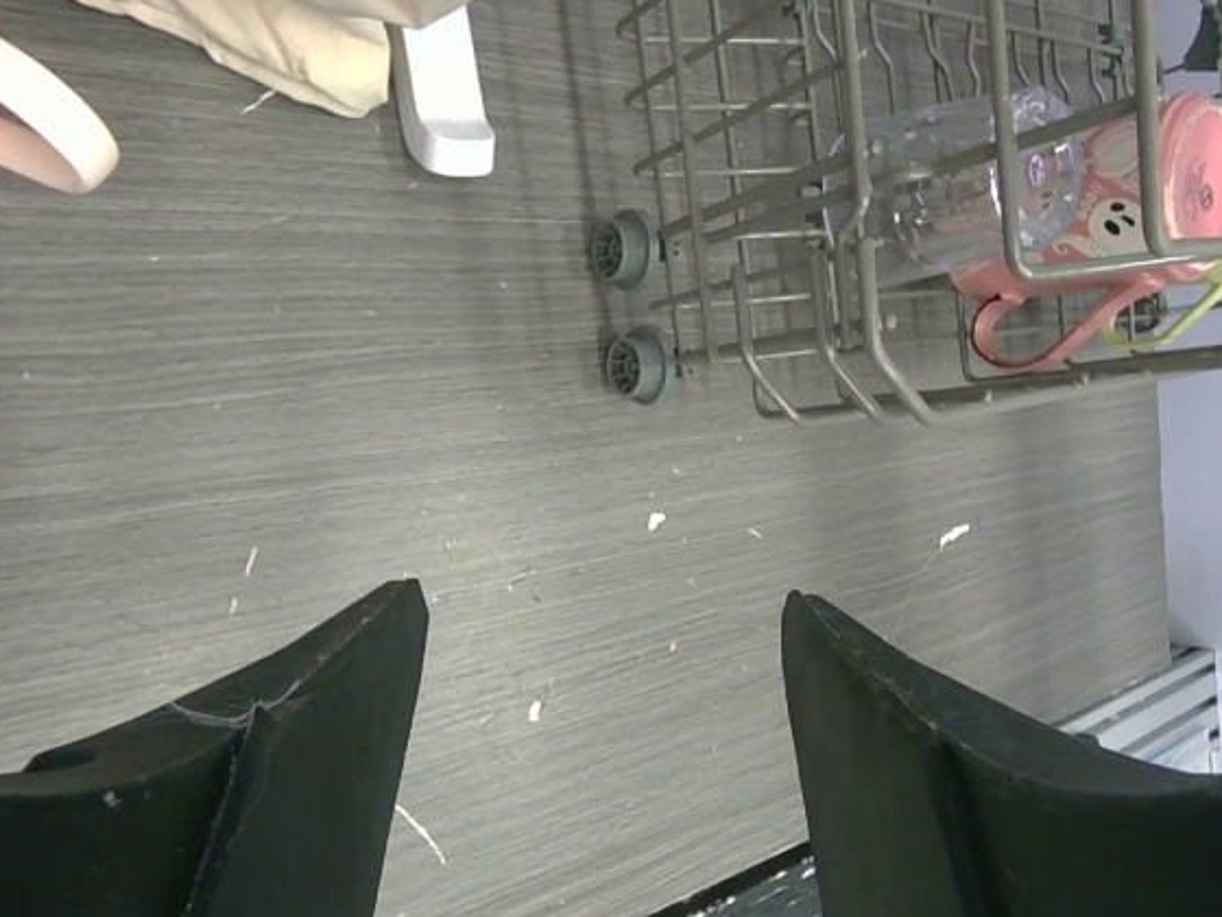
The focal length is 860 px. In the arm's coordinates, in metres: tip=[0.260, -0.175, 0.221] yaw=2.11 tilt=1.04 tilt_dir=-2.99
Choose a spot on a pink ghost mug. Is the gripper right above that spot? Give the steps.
Pink ghost mug: pixel (1203, 153)
Where the gripper would land: (308, 564)
Error right in the picture ≈ 0.361 m
Error up in the picture ≈ 0.193 m
Picture right, in the arm's axes = (cos(yaw), sin(yaw)) = (cos(2.11), sin(2.11)) = (-0.513, 0.858)
Picture up, in the arm's axes = (-sin(yaw), cos(yaw)) = (-0.858, -0.513)
Move = error right × picture right + error up × picture up = 0.361 × (-0.513, 0.858) + 0.193 × (-0.858, -0.513) = (-0.351, 0.211) m
New position = tip + move = (0.260, -0.175) + (-0.351, 0.211) = (-0.091, 0.036) m
Distance to move = √((-0.351)² + 0.211²) = 0.410 m
Lined up (within 0.02 m)? 0.410 ≥ 0.02, so no
